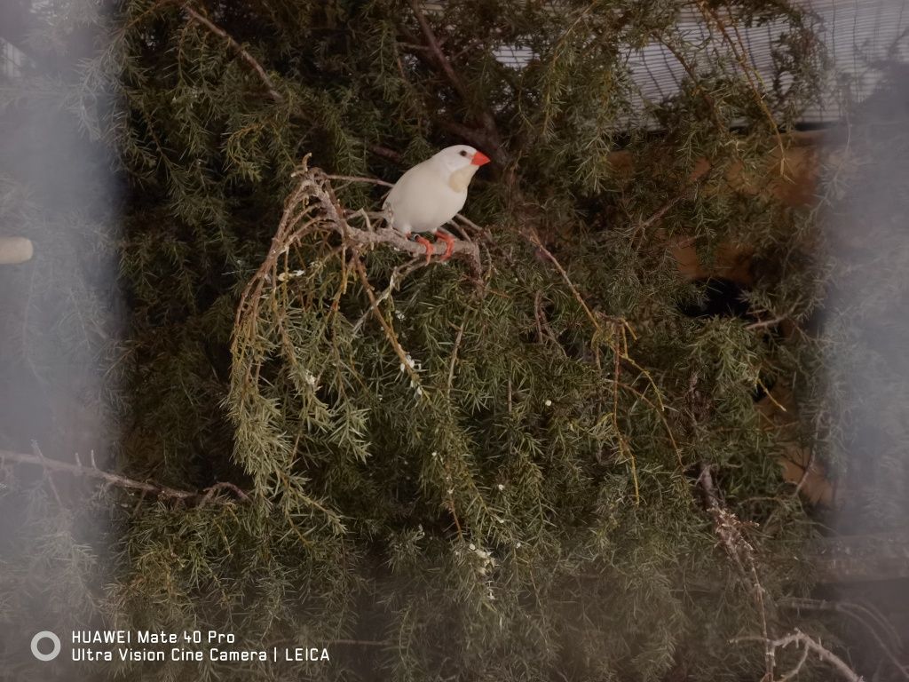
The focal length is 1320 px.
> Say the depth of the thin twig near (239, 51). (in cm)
91.1
